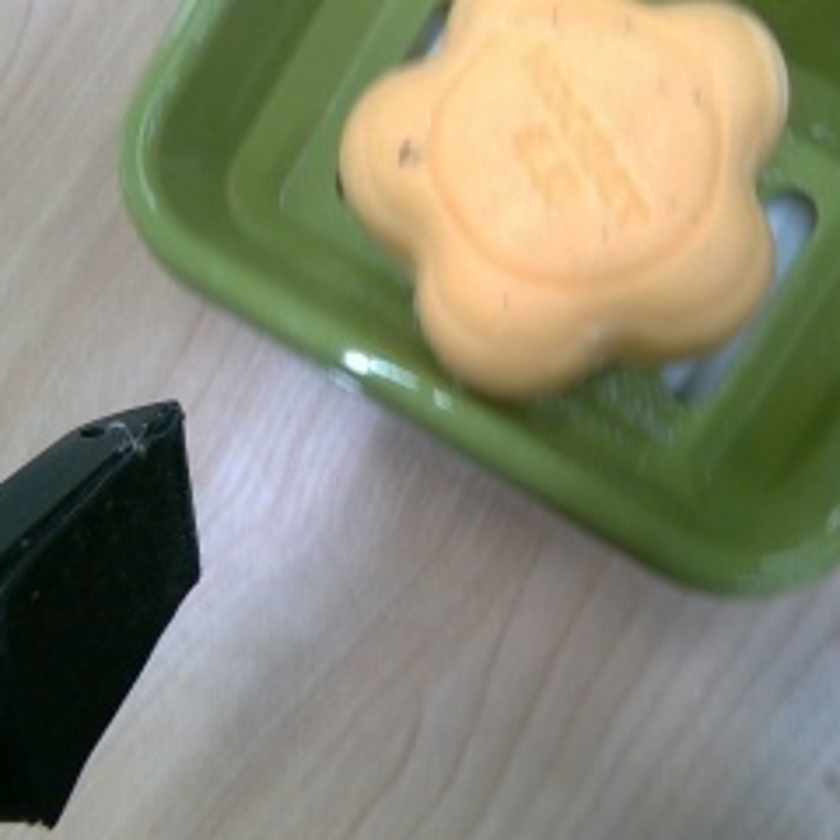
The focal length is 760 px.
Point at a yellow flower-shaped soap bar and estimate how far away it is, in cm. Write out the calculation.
Location: (551, 155)
Opposite edges: (348, 197), (754, 197)
Span in the image = 754 - 348 = 406 px
True span ≈ 5.3 cm
Depth = focal length × true span / span in the image = 760 × 5.3 / 406 = 9.9 cm
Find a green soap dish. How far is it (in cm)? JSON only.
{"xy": [733, 481], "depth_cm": 12.3}
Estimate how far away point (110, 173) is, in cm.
15.3
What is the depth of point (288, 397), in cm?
15.1
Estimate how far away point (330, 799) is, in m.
0.154
